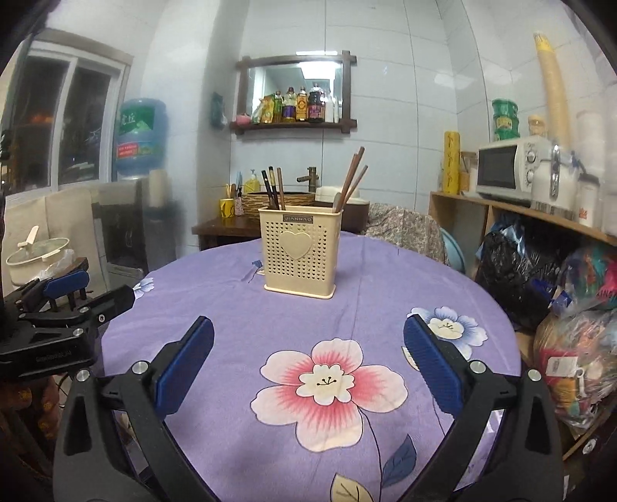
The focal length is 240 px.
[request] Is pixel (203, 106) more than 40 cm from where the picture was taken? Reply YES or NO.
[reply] YES
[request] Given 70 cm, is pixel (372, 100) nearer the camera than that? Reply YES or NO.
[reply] NO
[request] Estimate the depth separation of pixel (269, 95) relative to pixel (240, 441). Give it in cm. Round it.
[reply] 104
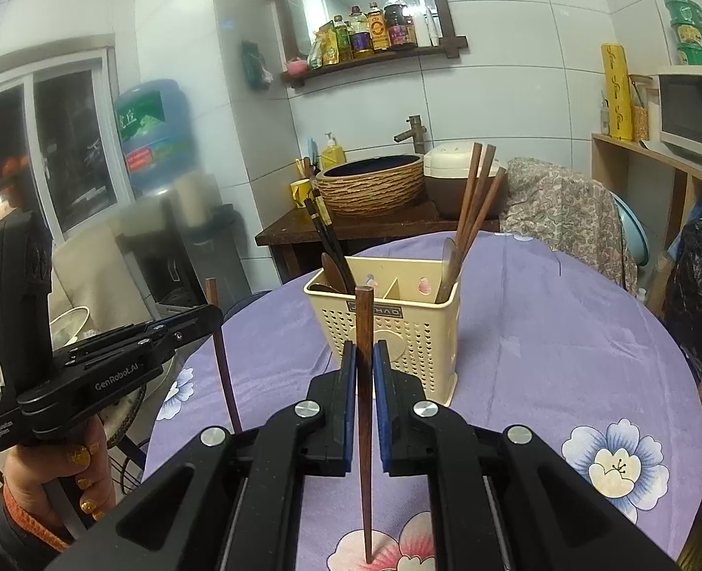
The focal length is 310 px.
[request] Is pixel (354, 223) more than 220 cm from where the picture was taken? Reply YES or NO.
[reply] NO
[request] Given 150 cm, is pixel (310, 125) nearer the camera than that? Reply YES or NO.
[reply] YES
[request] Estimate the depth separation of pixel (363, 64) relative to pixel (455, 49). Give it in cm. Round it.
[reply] 16
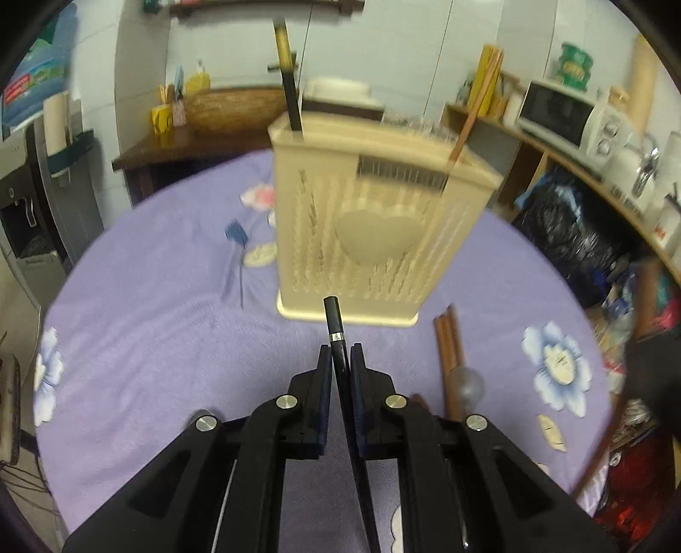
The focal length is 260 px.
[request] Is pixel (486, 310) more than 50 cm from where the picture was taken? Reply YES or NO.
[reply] NO
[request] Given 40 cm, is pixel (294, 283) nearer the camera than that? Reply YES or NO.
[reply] YES
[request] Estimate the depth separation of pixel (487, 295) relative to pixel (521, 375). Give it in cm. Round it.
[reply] 7
